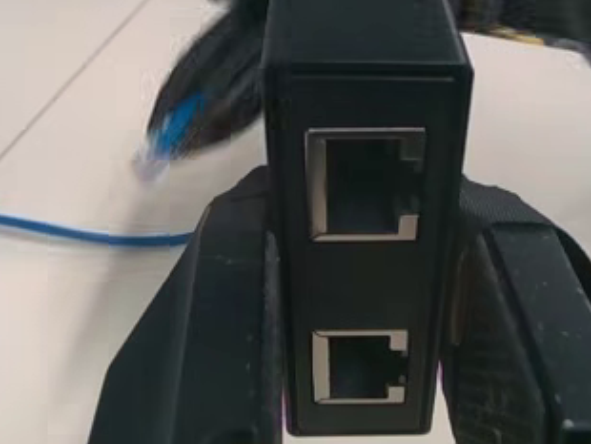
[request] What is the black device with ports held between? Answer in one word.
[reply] Jaws
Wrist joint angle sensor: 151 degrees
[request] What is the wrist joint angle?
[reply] 151 degrees
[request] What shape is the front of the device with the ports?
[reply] It is a tall, narrow rectangle.
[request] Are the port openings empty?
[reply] Yes, both port openings are empty.
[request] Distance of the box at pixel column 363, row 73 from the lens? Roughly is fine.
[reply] 7 cm
